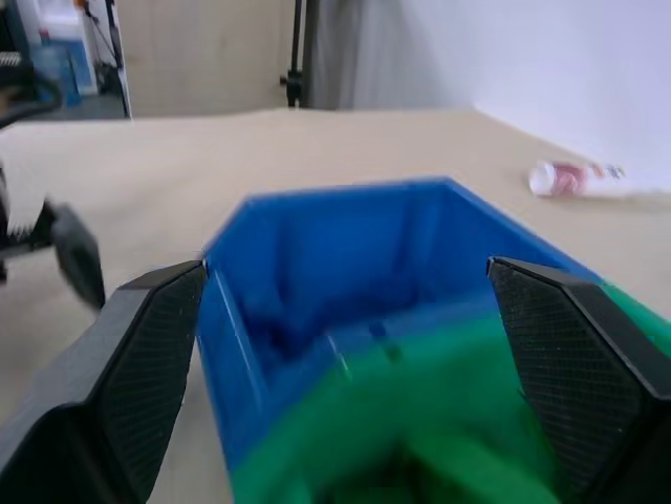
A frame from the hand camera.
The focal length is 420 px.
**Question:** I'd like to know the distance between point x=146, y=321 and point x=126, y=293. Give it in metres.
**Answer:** 0.009

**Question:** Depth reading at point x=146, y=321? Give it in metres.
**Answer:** 0.068

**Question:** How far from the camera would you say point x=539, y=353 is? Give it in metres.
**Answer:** 0.080

